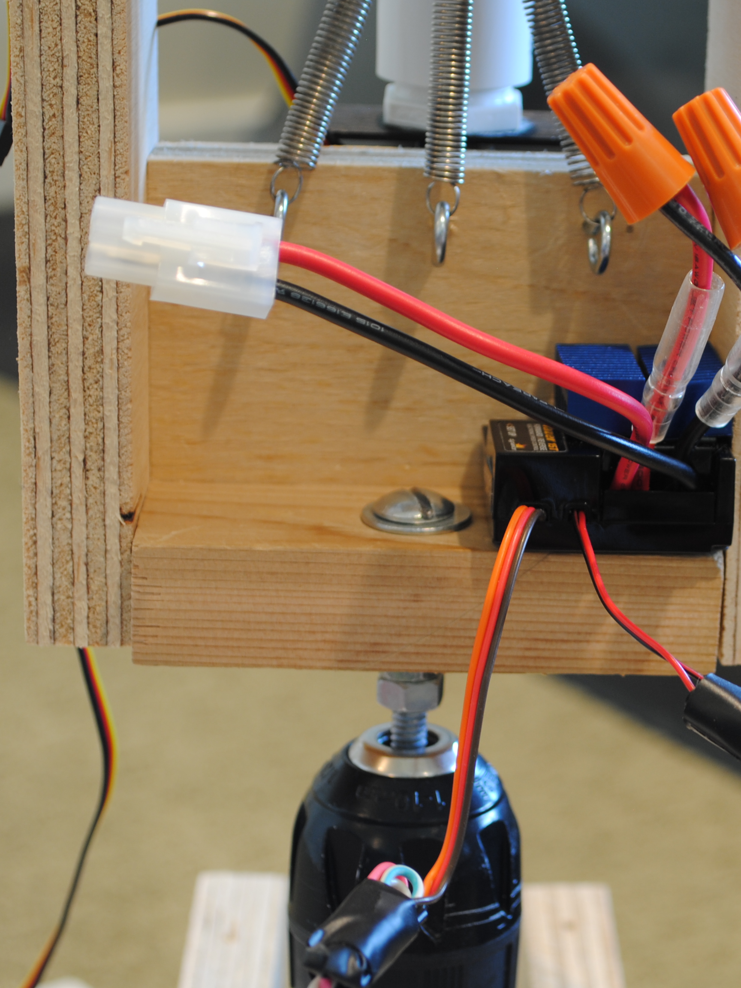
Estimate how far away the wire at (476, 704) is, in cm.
44.4
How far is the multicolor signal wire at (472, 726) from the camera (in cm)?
44.4
